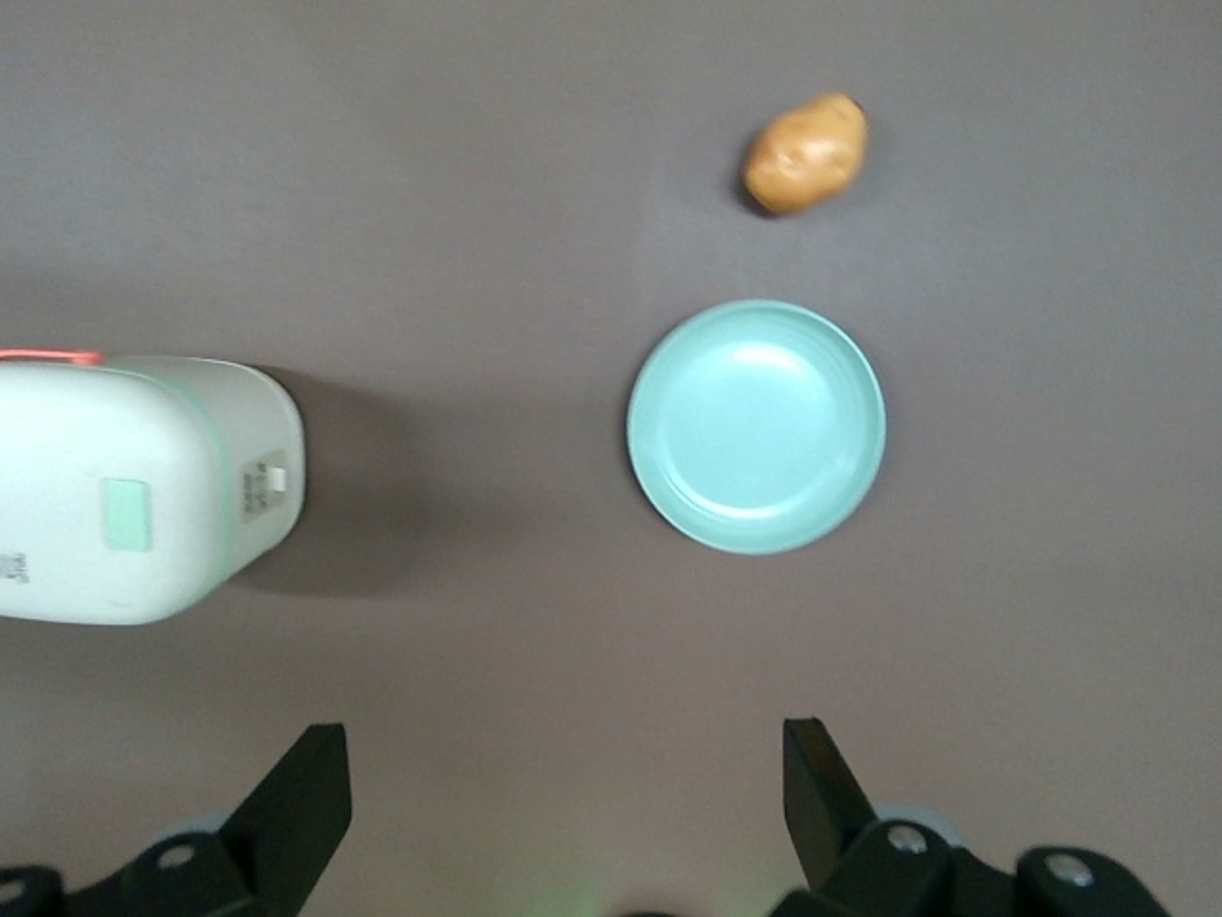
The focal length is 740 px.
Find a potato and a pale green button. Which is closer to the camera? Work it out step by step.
Potato: at (808, 153), depth: about 50.7 cm
Pale green button: at (125, 497), depth: about 43.2 cm
Comparison: 43.2 < 50.7
Closer to the camera: pale green button
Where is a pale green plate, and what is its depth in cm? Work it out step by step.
Location: (757, 419)
Opposite edges: (629, 426), (884, 426)
Size in pixels = 884 - 629 = 255 px
Physical size: about 20.0 cm
Depth = focal length * physical size / size in pixels = 740 * 20.0 / 255 = 58.0 cm
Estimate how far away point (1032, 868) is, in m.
0.090
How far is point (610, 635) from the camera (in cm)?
63.7
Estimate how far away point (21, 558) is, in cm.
44.0
